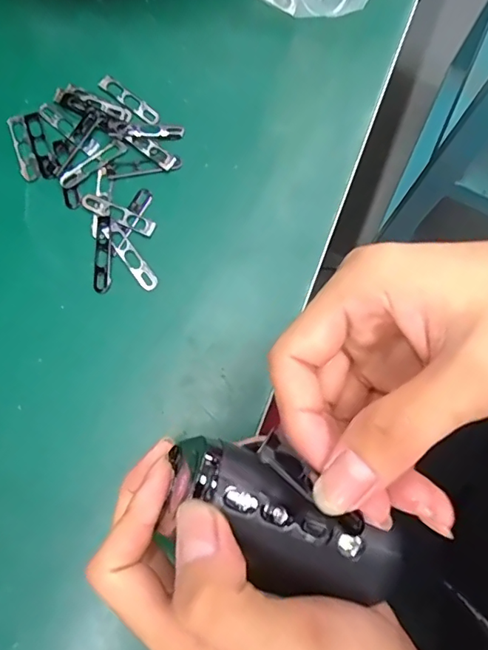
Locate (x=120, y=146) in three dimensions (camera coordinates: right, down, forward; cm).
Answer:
(-7.2, -10.5, 29.7)

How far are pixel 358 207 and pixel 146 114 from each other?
102.6cm

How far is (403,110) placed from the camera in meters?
1.162

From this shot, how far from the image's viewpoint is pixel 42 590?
0.245 metres

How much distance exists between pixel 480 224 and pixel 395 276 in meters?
0.718

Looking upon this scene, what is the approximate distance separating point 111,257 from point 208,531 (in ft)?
0.576

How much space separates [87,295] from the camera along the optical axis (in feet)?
0.912

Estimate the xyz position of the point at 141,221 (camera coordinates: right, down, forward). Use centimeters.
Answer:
(-5.8, -5.9, 28.8)

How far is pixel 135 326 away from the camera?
27.6cm

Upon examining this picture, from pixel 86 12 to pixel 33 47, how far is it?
42 mm

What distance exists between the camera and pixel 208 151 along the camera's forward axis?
0.300 metres

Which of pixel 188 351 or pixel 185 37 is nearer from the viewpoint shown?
pixel 188 351

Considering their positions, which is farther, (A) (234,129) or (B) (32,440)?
(A) (234,129)

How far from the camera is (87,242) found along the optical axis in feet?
0.931

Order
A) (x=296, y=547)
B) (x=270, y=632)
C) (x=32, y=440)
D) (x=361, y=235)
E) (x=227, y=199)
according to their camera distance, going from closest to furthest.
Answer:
(x=270, y=632)
(x=296, y=547)
(x=32, y=440)
(x=227, y=199)
(x=361, y=235)

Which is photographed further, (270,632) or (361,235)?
(361,235)

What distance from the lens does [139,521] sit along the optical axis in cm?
19.1

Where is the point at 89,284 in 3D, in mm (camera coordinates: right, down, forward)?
(-85, -23, 279)

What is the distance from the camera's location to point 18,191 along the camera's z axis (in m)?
0.291

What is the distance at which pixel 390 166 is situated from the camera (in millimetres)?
1213

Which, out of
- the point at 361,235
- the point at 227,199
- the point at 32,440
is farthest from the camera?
the point at 361,235

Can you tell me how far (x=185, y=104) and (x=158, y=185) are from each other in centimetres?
5.6

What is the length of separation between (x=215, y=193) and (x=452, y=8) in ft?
4.369
